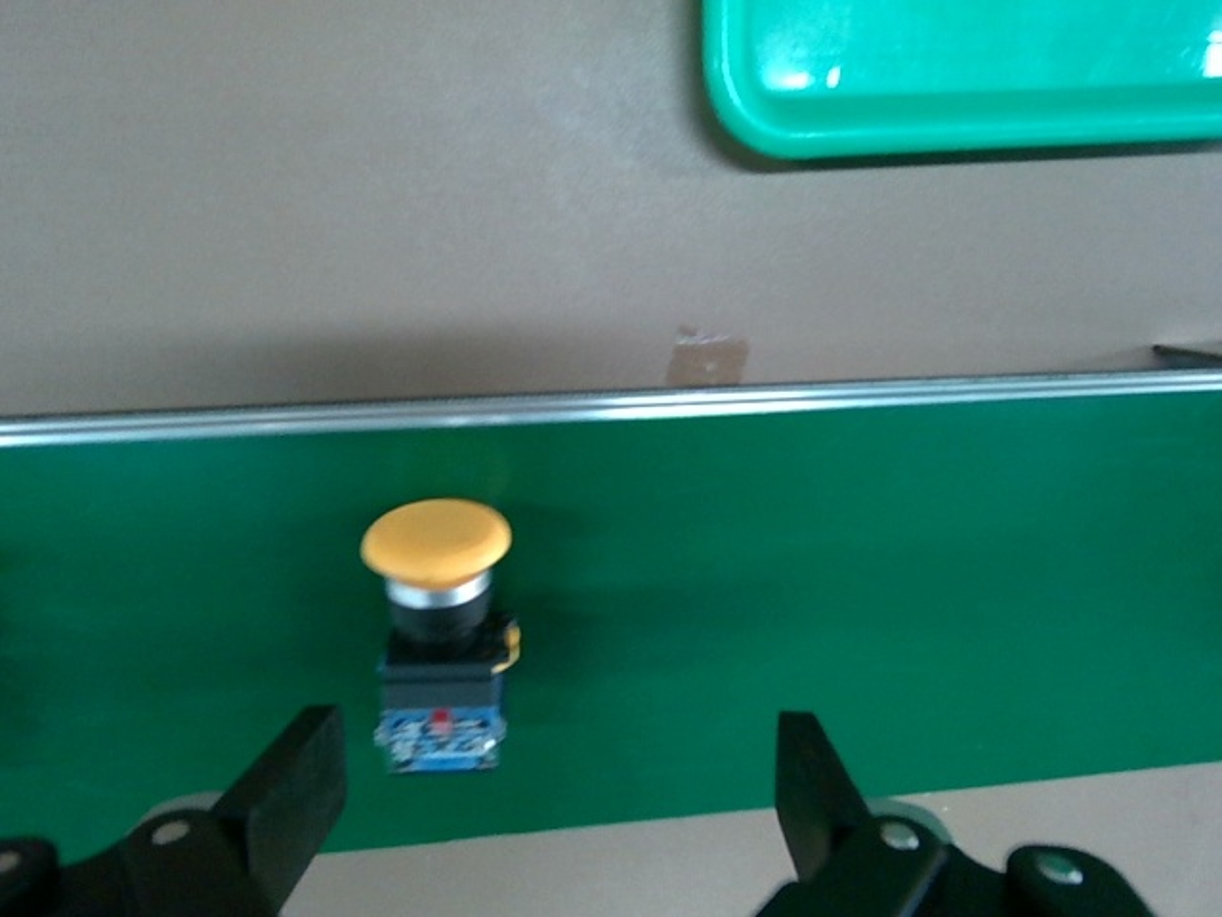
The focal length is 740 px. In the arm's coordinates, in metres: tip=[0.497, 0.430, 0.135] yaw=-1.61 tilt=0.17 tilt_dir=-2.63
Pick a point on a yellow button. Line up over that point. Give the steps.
Yellow button: pixel (434, 545)
Going straight down, the gripper lands at: (558, 594)
Offset right in the image ≈ -0.033 m
Offset up in the image ≈ 0.027 m
Image right, in the arm's axes = (cos(yaw), sin(yaw)) = (cos(-1.61), sin(-1.61)) = (-0.039, -0.999)
Image up, in the arm's axes = (-sin(yaw), cos(yaw)) = (0.999, -0.039)
Move = offset right · image right + offset up · image up = -0.033 · (-0.039, -0.999) + 0.027 · (0.999, -0.039) = (0.028, 0.032) m
New position = tip + move = (0.497, 0.430) + (0.028, 0.032) = (0.525, 0.462) m
Length of the move = √(0.028² + 0.032²) = 0.043 m
Lined up before moving (within 0.02 m)? 0.043 ≥ 0.02, so no
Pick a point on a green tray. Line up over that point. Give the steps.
Green tray: pixel (812, 77)
Going straight down, the gripper lands at: (558, 594)
Offset right in the image ≈ 0.096 m
Offset up in the image ≈ 0.163 m
Image right, in the arm's axes = (cos(yaw), sin(yaw)) = (cos(-1.61), sin(-1.61)) = (-0.039, -0.999)
Image up, in the arm's axes = (-sin(yaw), cos(yaw)) = (0.999, -0.039)
Move = offset right · image right + offset up · image up = 0.096 · (-0.039, -0.999) + 0.163 · (0.999, -0.039) = (0.159, -0.102) m
New position = tip + move = (0.497, 0.430) + (0.159, -0.102) = (0.656, 0.328) m
Length of the move = √(0.159² + (-0.102)²) = 0.189 m
Lined up before moving (within 0.02 m)? 0.189 ≥ 0.02, so no
